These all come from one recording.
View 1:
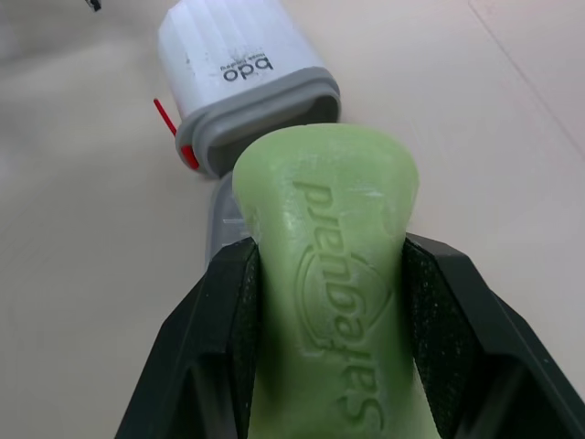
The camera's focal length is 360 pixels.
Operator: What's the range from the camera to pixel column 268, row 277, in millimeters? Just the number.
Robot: 82
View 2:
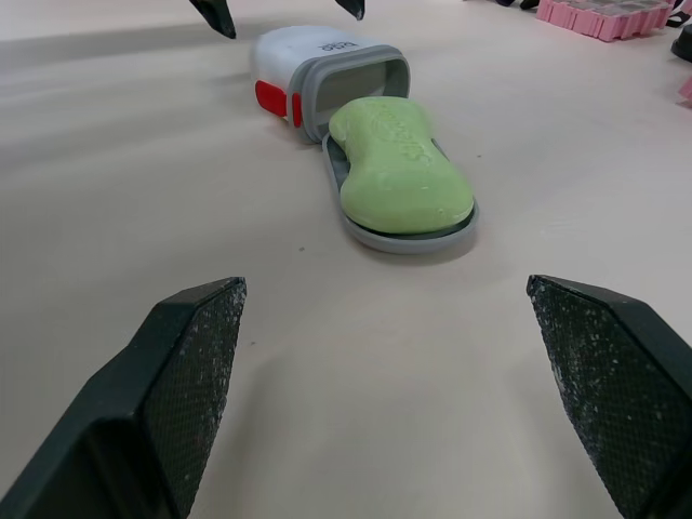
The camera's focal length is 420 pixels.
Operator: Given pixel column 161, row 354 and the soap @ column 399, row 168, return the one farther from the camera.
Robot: soap @ column 399, row 168
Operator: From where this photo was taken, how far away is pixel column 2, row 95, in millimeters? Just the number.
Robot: 249
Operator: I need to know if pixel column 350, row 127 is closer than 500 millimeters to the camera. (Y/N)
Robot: Y
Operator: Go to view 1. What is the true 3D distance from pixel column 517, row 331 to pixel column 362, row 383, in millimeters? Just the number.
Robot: 31
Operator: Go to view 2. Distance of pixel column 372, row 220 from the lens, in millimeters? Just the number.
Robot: 158
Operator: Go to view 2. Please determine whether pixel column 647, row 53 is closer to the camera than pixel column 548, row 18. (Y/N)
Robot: Y
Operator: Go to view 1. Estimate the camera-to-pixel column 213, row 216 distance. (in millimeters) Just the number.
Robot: 161
